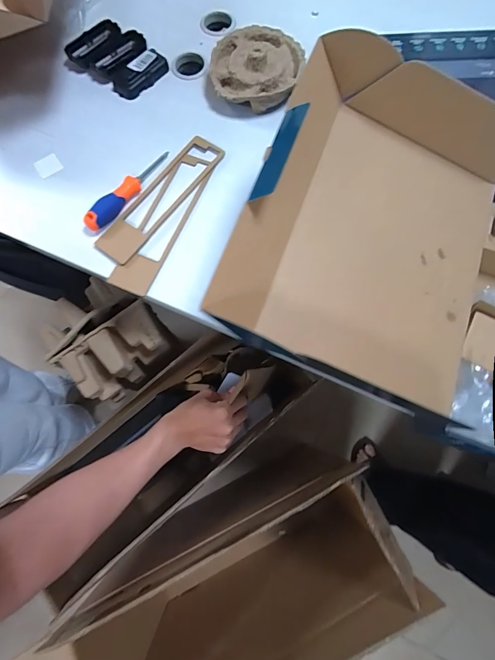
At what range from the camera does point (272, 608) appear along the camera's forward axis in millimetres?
737

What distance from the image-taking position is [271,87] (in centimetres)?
53.1

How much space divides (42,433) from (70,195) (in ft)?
1.598

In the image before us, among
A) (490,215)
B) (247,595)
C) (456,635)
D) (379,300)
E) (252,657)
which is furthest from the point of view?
(456,635)

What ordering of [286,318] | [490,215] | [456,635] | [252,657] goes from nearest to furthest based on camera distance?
1. [286,318]
2. [490,215]
3. [252,657]
4. [456,635]

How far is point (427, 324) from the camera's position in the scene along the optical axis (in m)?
0.377

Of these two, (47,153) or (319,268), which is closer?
(319,268)

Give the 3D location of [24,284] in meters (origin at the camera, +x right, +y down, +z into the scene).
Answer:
(-0.549, -0.115, 0.763)

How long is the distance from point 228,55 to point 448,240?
495 mm

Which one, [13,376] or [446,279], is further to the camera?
[13,376]

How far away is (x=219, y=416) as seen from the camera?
471 millimetres

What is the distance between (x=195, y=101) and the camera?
56.6 centimetres

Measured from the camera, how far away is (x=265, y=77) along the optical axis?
528 millimetres

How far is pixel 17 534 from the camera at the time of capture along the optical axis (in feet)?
1.065

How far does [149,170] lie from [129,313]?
26.2cm

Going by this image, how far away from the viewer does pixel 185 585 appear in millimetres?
1000

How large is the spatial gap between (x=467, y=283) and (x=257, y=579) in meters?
0.899

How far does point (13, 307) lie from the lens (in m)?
1.199

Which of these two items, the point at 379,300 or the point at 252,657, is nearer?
the point at 379,300

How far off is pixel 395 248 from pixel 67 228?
55.7 cm

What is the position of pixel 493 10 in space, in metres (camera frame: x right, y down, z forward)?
(0.504, -0.662, 0.676)

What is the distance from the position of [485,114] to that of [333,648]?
756 millimetres

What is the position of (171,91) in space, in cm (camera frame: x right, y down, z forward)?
(-13.9, -43.5, 56.5)
